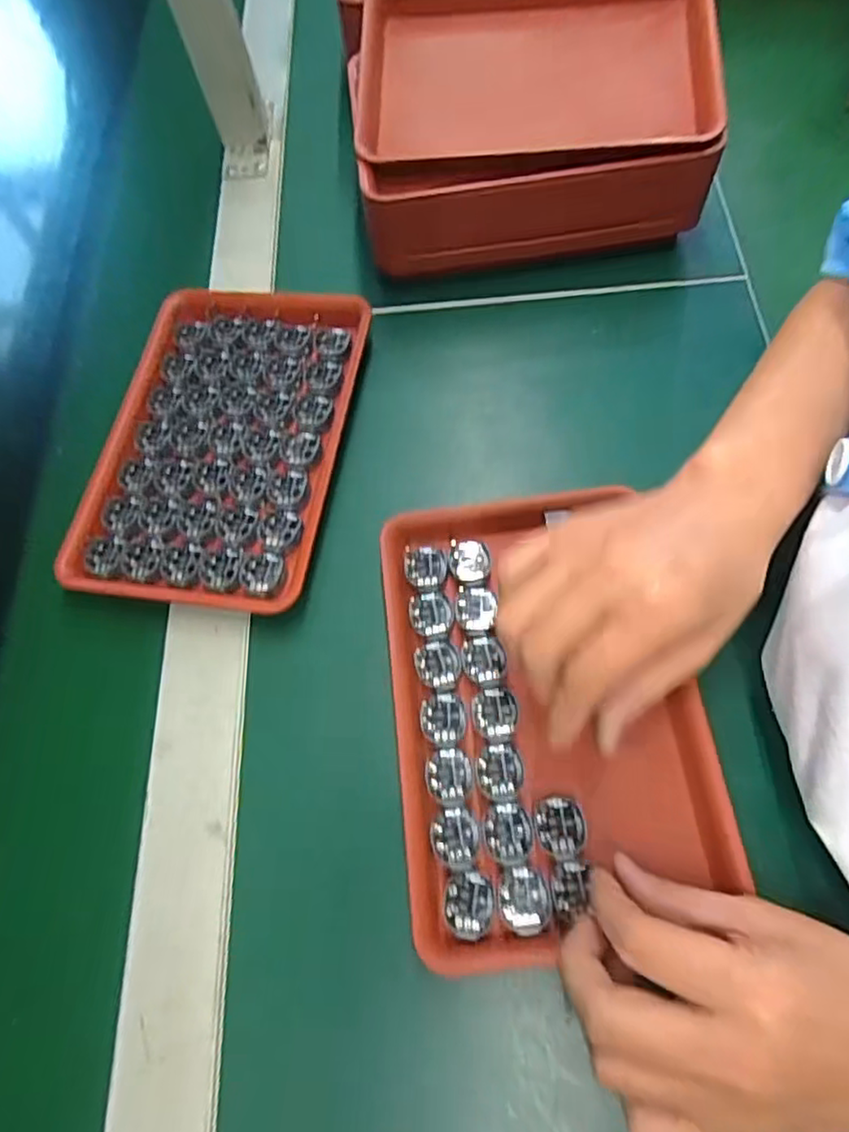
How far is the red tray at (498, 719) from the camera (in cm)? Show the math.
Edge pixels: (492, 502), (551, 966)
Real size ≈ 24.9 cm
Apparent size = √((551 − 492)² + (966 − 502)²) = 468 px
Focal length ≈ 650 px
Depth = focal length × real size ÷ apparent size = 650 × 24.9 ÷ 468 = 34.6 cm
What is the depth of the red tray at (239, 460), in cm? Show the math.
Edge pixels: (250, 292), (170, 603)
Real size ≈ 21.2 cm
Apparent size = √((250 − 170)² + (603 − 292)²) = 321 px
Depth = focal length × real size ÷ apparent size = 650 × 21.2 ÷ 321 = 42.9 cm
